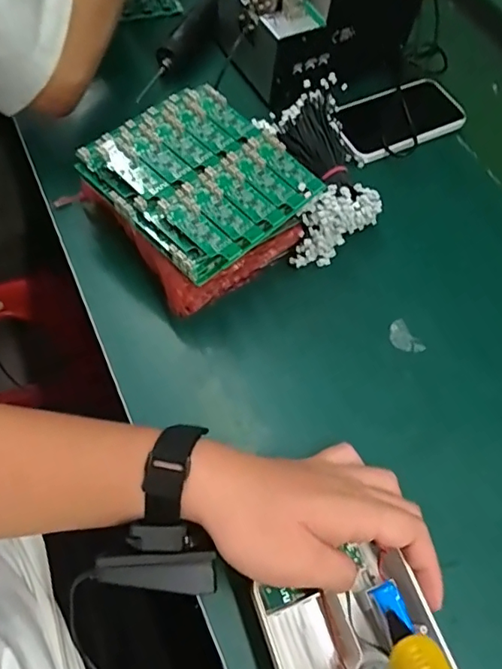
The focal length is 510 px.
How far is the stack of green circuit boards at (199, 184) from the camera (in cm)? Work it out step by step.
Opposite edges: (137, 115), (264, 241)
Physical size across the view ~ 14.5 cm
Apparent size = sqrt((264 - 137)**2 + (241 - 115)**2) = 179 px
Distance = focal length * physical size / apparent size = 510 * 14.5 / 179 = 41.3 cm
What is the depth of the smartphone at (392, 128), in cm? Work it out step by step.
Opposite edges: (343, 140), (456, 99)
Physical size across the view ~ 13.1 cm
Apparent size = sqrt((456 - 343)**2 + (140 - 99)**2) = 120 px
Distance = focal length * physical size / apparent size = 510 * 13.1 / 120 = 55.7 cm
